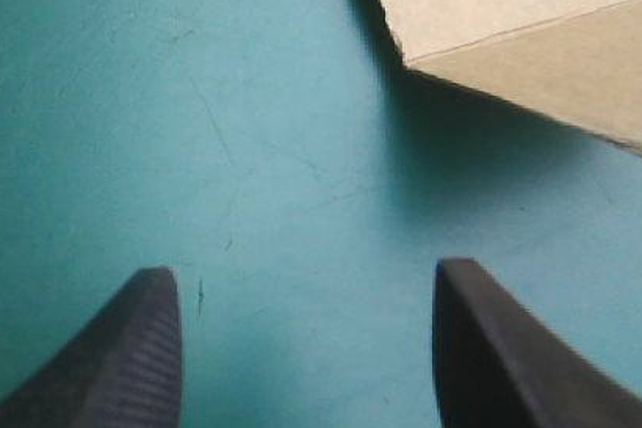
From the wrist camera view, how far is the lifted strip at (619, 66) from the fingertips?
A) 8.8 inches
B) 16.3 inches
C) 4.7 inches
C
